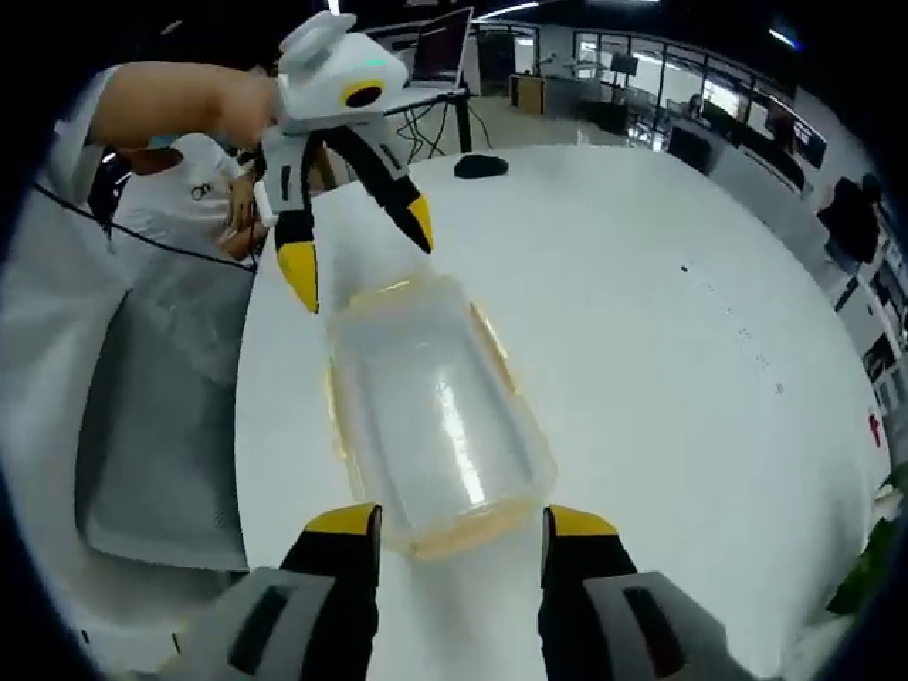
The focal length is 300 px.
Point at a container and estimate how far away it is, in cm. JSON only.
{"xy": [440, 440], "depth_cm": 23.2}
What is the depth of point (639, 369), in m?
0.243
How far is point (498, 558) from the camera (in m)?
0.178
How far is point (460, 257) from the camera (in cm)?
34.7
